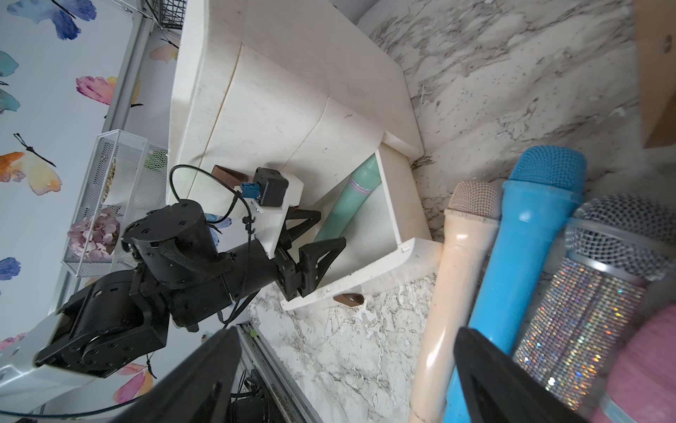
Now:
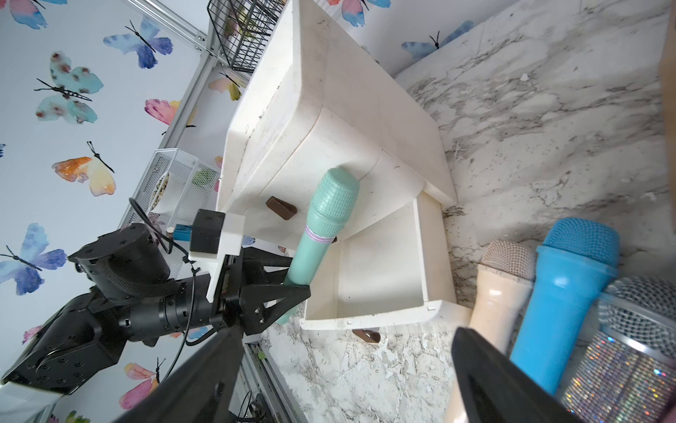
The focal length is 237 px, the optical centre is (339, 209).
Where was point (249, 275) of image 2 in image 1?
moved
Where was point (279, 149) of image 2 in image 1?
[206, 106]
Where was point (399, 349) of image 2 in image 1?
[377, 308]
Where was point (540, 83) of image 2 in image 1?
[505, 3]
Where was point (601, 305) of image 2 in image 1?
[567, 231]
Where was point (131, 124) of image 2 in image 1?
[64, 109]
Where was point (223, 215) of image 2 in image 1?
moved
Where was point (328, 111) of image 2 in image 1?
[255, 50]
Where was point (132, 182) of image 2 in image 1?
[78, 175]
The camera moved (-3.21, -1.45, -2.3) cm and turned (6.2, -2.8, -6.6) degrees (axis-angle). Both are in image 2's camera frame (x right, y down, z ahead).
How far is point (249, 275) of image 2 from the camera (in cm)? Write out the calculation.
In image 1: it moved, so can't triangulate
Estimated depth ≈ 27.9 cm
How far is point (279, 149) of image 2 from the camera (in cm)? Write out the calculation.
In image 1: (206, 106)
Lens distortion: small, but non-square pixels can throw off triangulation
Estimated depth ≈ 23.1 cm
